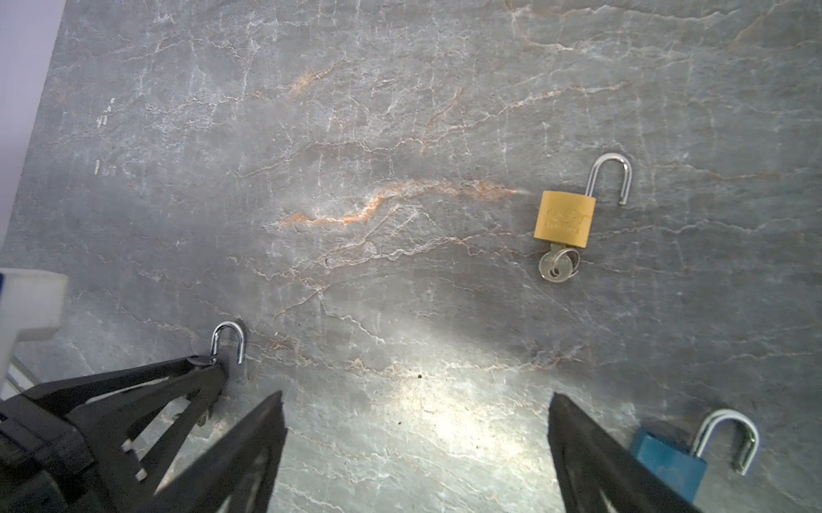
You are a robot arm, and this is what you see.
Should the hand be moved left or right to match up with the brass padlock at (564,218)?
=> Right.
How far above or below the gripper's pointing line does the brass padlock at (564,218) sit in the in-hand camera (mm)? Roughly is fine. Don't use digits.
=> Up by thirty-four millimetres.
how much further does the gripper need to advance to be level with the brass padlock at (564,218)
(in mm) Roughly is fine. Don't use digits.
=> Seventy-four millimetres.
